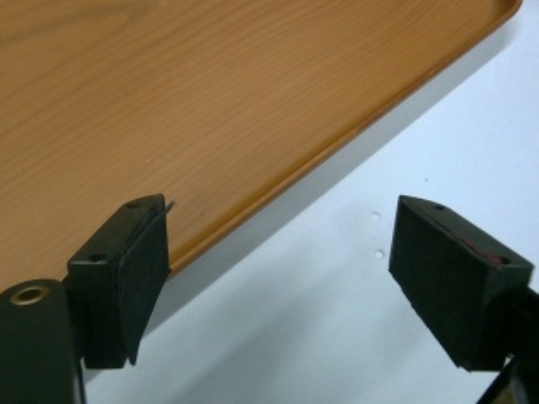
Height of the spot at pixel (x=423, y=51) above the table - 0 cm
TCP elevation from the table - 3 cm
